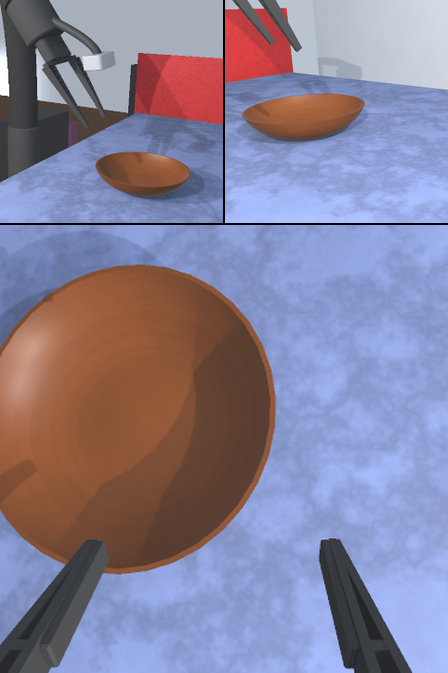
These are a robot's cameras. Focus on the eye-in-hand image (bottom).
From the viewpoint of this photo, pixel (136, 625) is 22.8 centimetres away.
From the viewpoint of this photo, the bowl @ (127, 417) is 24.3 centimetres away.
The camera is separated from pixel (370, 258) by 22.8 centimetres.
The depth at pixel (231, 388) is 22.2 centimetres.
Pixel (189, 494) has a depth from the camera of 22.3 centimetres.
The distance between the camera and pixel (411, 494) comes out to 20.6 centimetres.
